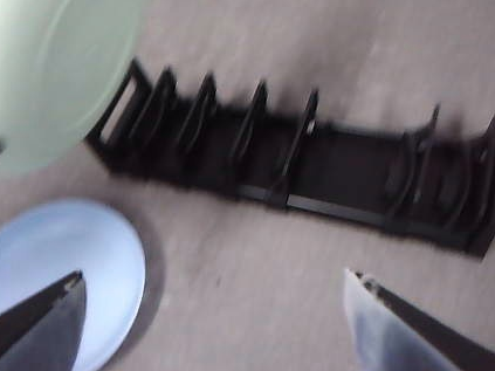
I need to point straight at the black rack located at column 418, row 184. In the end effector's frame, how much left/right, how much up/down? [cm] Right by 17.9 centimetres / down by 10.6 centimetres.
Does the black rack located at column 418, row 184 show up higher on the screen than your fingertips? Yes.
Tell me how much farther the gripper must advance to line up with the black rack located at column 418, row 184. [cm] Around 34.1 centimetres.
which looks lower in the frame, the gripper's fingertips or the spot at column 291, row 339 The spot at column 291, row 339.
